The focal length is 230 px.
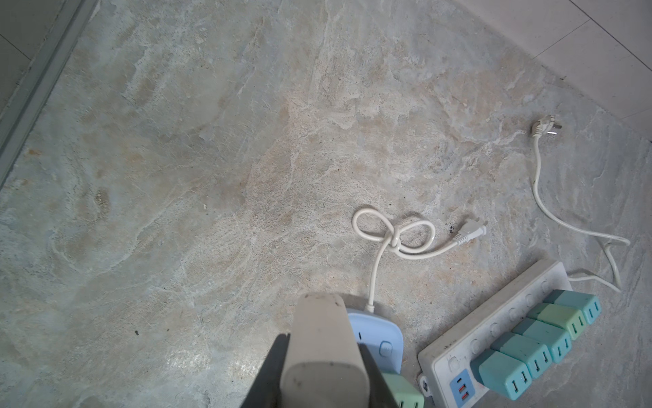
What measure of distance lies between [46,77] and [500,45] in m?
0.671

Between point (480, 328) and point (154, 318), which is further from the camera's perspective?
point (480, 328)

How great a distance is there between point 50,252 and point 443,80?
543 millimetres

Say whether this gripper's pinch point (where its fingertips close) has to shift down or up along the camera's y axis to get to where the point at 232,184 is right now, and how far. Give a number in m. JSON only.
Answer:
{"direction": "up", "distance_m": 0.081}

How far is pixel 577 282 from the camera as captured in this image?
1.389 feet

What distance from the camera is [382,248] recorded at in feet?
1.002

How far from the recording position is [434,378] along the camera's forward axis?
0.290 metres

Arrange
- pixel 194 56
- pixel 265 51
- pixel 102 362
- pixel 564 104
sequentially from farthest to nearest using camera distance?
pixel 564 104 > pixel 265 51 > pixel 194 56 > pixel 102 362

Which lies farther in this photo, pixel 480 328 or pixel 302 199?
pixel 480 328

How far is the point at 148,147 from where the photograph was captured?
24.4cm

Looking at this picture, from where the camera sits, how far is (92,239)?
8.71 inches

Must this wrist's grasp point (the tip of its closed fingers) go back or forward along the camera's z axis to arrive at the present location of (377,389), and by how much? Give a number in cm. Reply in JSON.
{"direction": "back", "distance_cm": 3.0}

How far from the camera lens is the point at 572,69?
486mm

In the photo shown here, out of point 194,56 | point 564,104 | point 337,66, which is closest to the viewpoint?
point 194,56

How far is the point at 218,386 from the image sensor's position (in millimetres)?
237

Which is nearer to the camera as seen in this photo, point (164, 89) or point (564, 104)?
point (164, 89)

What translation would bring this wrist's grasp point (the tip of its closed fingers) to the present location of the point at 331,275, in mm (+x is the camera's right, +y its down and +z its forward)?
(18, 23, 190)

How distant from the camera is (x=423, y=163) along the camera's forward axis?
0.348m

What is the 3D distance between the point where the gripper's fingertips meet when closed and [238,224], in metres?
0.193

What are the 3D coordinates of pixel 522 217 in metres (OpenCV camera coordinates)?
(0.359, 0.006, 0.397)

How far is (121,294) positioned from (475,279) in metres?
0.457

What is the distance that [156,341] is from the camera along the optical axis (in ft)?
0.744

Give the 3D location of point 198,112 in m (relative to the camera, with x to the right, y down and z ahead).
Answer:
(-0.137, -0.109, 0.263)

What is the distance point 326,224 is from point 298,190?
5.4cm

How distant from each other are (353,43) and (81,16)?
320 millimetres

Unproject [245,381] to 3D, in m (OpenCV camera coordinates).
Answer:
(-0.077, 0.169, 0.245)

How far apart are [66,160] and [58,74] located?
85 mm
